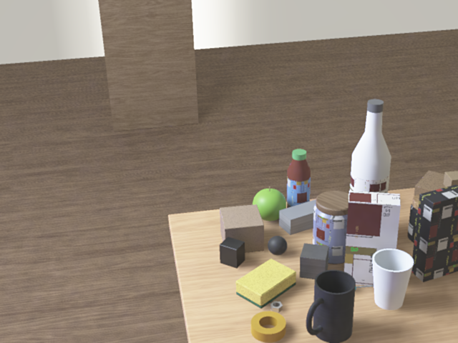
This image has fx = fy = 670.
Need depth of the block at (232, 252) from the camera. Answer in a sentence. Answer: It's about 1.32 meters away.
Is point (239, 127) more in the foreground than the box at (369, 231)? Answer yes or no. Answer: No
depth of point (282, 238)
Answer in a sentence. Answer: I'd say 1.35 meters.
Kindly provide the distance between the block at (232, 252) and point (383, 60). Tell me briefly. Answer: 4.33 meters
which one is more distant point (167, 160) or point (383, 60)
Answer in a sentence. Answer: It would be point (383, 60).
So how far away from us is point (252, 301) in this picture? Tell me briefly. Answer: 1.23 meters, roughly.
